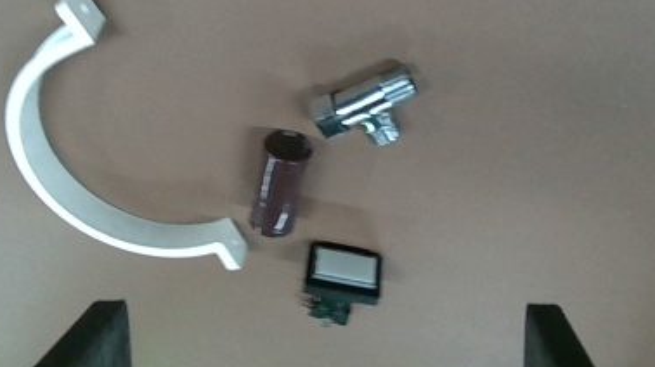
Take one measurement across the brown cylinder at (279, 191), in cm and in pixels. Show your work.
Real size ≈ 6.6 cm
Edge pixels: (272, 235), (290, 129)
Apparent size = √((290 - 272)² + (235 - 129)²) = 108 px
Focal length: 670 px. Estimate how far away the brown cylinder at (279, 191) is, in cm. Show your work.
Distance from the camera = focal length × real size / apparent size = 670 × 6.6 / 108 = 40.9 cm
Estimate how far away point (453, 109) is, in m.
0.395
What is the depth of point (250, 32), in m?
0.372
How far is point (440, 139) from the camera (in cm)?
40.5
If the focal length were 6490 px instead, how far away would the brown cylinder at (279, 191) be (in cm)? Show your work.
Distance from the camera = focal length × real size / apparent size = 6490 × 6.6 / 108 = 396.6 cm
